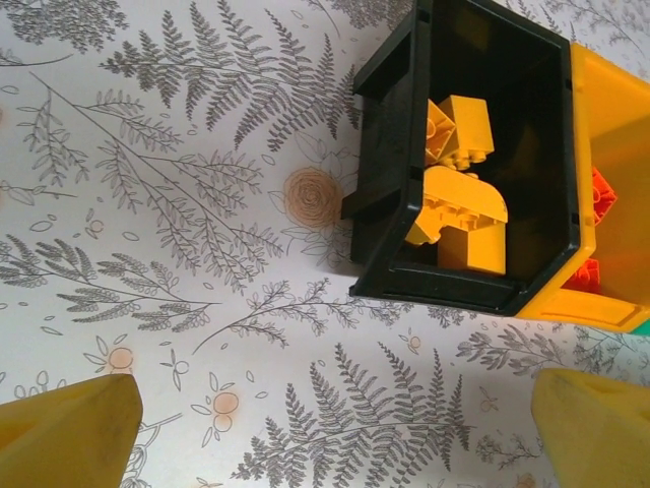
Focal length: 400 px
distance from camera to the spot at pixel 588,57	26.1 cm
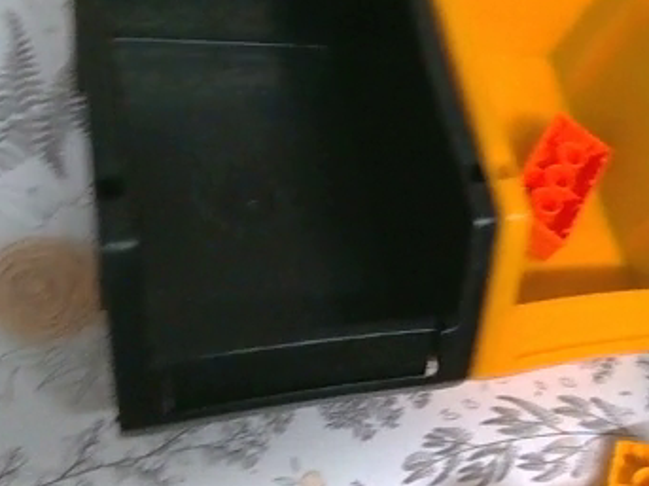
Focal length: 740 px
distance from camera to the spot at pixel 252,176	30.6 cm
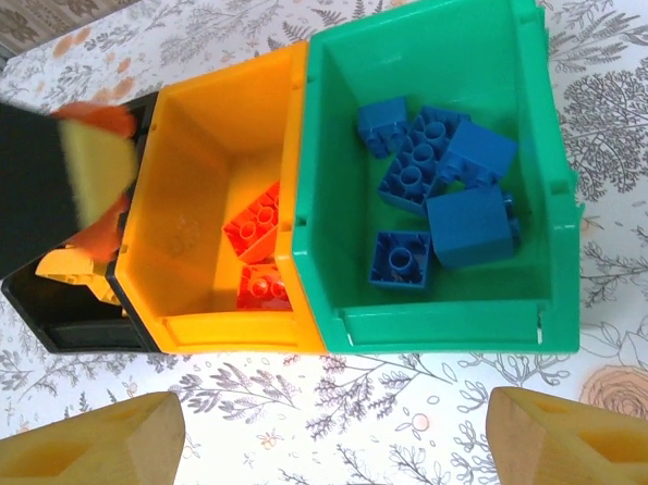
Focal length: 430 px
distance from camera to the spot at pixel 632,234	21.3 cm
